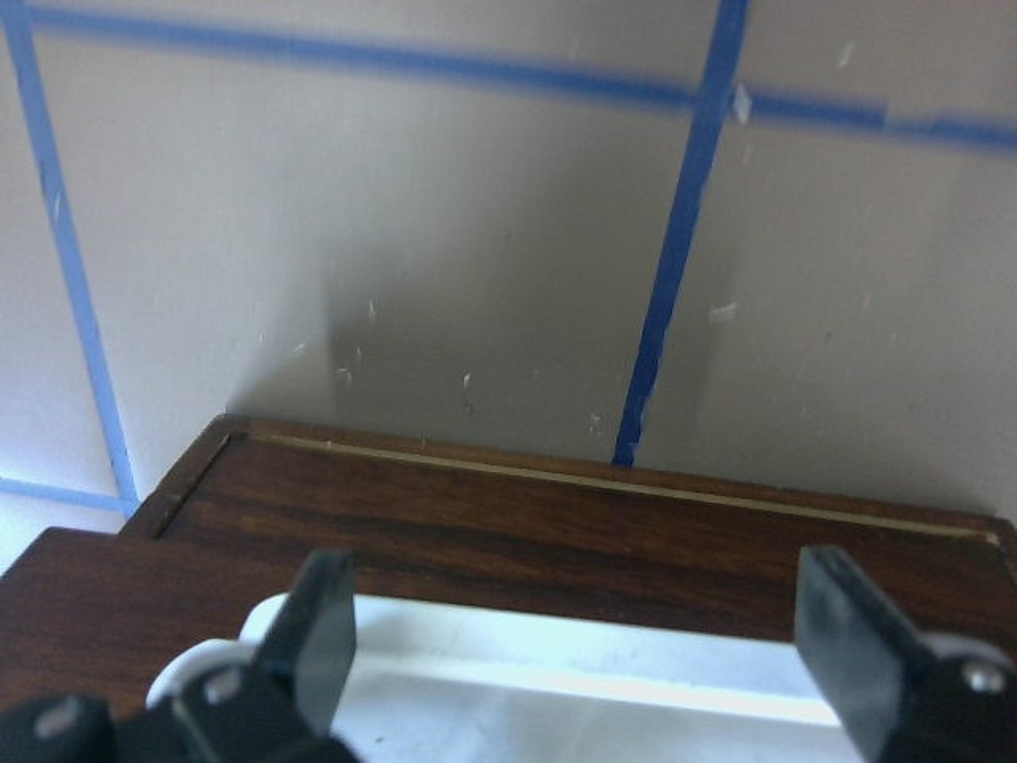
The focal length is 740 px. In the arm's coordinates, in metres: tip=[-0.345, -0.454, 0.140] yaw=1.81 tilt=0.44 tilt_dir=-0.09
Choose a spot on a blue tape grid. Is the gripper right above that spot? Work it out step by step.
Blue tape grid: at (69, 258)
Spot straight below the gripper: (618, 254)
Error right in the image ≈ -0.233 m
Error up in the image ≈ -0.013 m
Image right, in the arm's axes = (cos(yaw), sin(yaw)) = (cos(1.81), sin(1.81)) = (-0.237, 0.972)
Image up, in the arm's axes = (-sin(yaw), cos(yaw)) = (-0.972, -0.237)
Move = error right × image right + error up × image up = -0.233 × (-0.237, 0.972) + (-0.013) × (-0.972, -0.237) = (0.068, -0.223) m
Goal = tip + move = (-0.345, -0.454) + (0.068, -0.223) = (-0.277, -0.677) m
Length of the move = √(0.068² + (-0.223)²) = 0.233 m
Lined up (within 0.02 m)? 0.233 ≥ 0.02, so no
